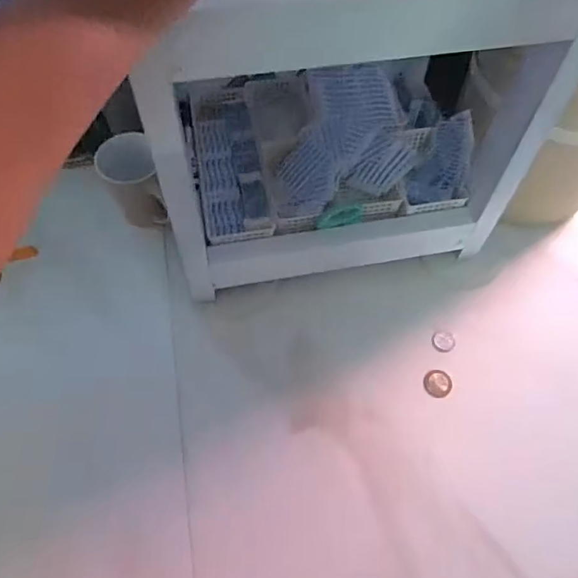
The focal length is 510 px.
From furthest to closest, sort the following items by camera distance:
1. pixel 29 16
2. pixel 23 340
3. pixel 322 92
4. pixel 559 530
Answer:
1. pixel 322 92
2. pixel 23 340
3. pixel 559 530
4. pixel 29 16

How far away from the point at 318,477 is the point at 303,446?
3.3 cm

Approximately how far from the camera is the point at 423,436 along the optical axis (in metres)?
0.548

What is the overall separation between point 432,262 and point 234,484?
1.161 feet

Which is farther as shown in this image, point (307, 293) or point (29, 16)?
point (307, 293)

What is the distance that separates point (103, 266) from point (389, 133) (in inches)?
15.16

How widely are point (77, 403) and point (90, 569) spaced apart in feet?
0.557

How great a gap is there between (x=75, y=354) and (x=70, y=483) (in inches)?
5.45

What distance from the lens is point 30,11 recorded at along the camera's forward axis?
0.711 feet

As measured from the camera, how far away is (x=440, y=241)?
0.601m

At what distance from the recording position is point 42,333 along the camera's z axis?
569mm

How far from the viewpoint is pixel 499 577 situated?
0.475 meters

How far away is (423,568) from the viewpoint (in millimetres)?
487

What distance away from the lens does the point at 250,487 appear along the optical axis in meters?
0.524

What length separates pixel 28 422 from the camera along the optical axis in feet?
1.810

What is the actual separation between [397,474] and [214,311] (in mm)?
262

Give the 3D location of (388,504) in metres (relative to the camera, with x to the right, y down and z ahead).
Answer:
(0.099, 0.213, 0.519)

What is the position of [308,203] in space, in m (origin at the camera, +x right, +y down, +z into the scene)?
(0.022, -0.097, 0.567)

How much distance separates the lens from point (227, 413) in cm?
55.0

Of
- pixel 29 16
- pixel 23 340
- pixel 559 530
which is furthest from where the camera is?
pixel 23 340

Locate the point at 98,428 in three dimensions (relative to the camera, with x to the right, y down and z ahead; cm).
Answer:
(-22.0, 16.0, 59.6)

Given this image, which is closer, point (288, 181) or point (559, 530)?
point (559, 530)

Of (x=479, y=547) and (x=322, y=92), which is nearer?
(x=479, y=547)
